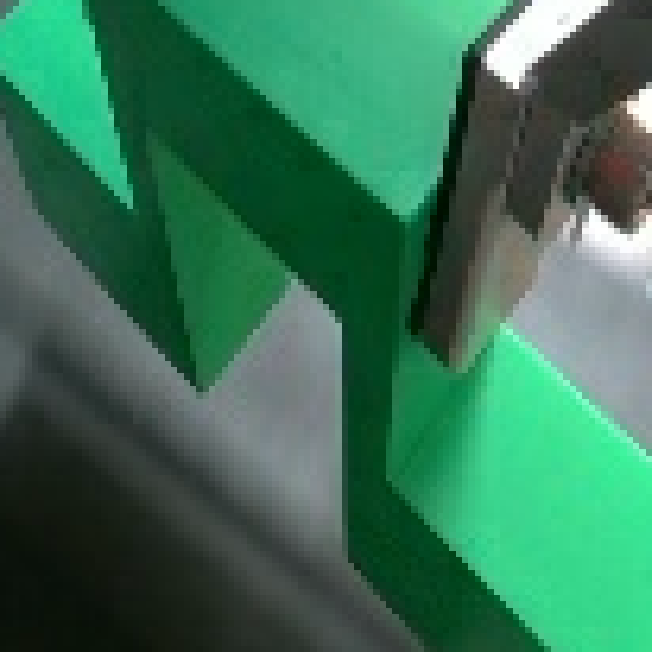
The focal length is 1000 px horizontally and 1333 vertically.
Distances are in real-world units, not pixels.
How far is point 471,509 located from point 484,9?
62 mm

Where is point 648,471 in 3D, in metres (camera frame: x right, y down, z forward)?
(0.051, 0.017, 0.163)

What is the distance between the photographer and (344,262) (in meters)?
0.13

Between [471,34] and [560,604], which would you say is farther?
[560,604]

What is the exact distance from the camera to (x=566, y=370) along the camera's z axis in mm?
456

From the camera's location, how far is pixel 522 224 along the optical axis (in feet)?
0.38

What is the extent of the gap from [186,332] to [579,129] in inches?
4.36

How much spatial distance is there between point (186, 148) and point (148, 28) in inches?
0.64

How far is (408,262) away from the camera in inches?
4.92

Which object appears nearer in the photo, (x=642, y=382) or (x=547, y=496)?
(x=547, y=496)

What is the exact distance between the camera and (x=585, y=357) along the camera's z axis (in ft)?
1.51

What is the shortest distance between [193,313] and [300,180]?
0.236 ft

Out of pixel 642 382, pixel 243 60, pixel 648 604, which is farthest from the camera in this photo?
pixel 642 382

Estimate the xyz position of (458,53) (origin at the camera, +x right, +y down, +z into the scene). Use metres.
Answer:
(0.017, -0.026, 0.128)

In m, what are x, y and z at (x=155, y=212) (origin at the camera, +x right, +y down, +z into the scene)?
(-0.031, -0.015, 0.175)

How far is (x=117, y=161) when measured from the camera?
0.622 feet

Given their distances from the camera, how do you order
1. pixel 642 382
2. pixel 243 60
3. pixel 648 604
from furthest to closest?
1. pixel 642 382
2. pixel 648 604
3. pixel 243 60

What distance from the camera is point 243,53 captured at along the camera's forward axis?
128 millimetres

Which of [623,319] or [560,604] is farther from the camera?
[623,319]

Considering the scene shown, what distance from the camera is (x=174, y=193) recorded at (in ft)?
0.56

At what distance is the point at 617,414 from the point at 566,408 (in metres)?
0.29

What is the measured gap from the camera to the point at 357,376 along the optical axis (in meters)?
0.15
